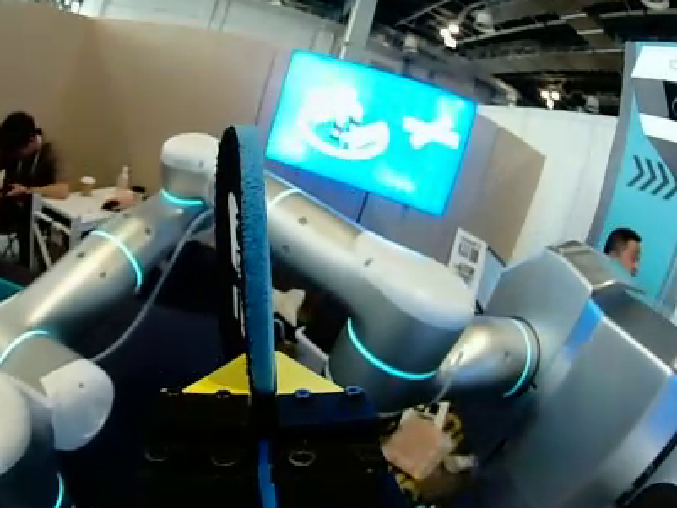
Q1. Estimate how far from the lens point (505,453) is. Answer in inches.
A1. Approximately 17.4 inches.

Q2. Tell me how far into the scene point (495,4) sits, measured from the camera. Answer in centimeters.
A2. Approximately 505.0 centimeters.

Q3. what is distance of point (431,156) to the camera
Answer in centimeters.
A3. Approximately 178.1 centimeters.

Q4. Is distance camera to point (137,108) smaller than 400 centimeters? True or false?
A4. True.

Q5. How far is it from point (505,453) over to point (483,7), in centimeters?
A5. Approximately 755.1 centimeters.

